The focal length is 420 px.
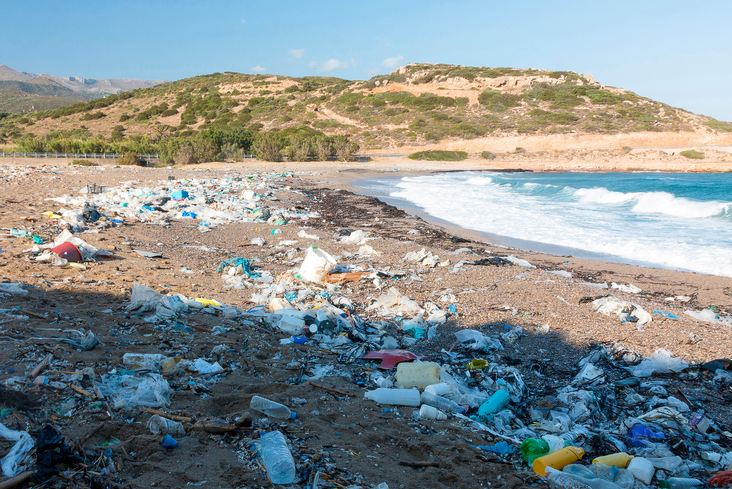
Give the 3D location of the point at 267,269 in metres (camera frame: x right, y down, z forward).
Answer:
(-1.55, 0.39, 6.55)

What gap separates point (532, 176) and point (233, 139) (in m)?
23.5

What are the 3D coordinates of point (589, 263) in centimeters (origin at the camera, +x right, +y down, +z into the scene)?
(416, 35, 775)

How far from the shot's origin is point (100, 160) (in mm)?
25156

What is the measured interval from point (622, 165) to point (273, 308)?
44.0 meters

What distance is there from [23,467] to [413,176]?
89.9 ft

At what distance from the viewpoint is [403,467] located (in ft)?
7.22

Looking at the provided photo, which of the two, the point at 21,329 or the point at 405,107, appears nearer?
the point at 21,329

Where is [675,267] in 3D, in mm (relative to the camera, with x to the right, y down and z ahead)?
(5678, 430, 7645)

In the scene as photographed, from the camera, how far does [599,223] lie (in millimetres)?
12070

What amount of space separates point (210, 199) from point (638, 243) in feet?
35.5

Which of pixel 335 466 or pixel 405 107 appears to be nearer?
pixel 335 466

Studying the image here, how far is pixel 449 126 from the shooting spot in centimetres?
4612

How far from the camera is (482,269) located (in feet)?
21.7

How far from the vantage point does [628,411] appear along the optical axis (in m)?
3.12

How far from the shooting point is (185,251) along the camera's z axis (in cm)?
712

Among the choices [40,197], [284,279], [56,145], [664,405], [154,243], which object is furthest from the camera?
[56,145]

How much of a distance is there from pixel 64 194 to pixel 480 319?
10926 mm

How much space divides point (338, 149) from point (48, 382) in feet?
112

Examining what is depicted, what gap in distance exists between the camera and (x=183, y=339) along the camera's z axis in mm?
3637

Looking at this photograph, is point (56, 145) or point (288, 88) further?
point (288, 88)

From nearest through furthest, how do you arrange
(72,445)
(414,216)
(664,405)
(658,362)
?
(72,445) → (664,405) → (658,362) → (414,216)

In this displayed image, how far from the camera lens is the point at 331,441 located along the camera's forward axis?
7.62ft
